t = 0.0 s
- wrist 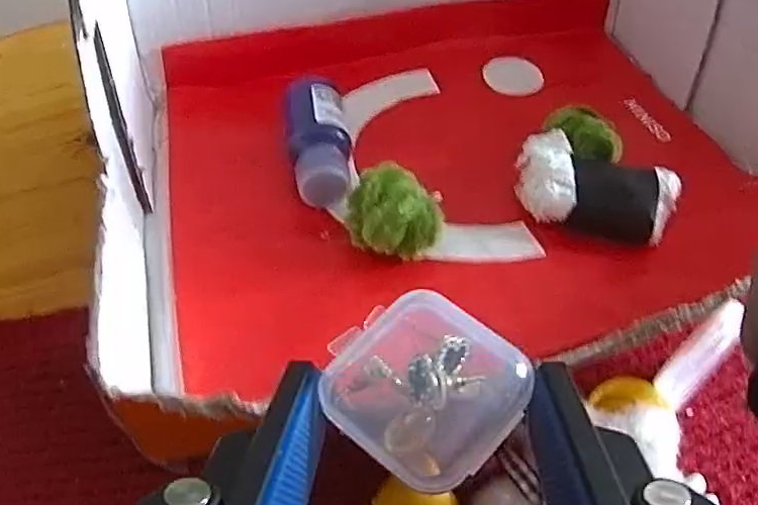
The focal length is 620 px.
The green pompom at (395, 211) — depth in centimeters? 21.2cm.
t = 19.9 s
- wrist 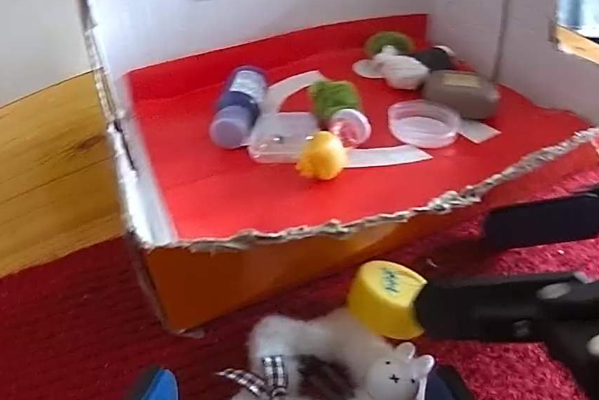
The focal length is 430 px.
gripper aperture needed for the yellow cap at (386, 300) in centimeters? 2.3cm.
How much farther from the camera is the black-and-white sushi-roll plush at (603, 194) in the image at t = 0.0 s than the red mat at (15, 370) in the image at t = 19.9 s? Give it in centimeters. 8.6cm.
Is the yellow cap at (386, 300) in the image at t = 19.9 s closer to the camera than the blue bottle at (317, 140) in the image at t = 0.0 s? Yes.
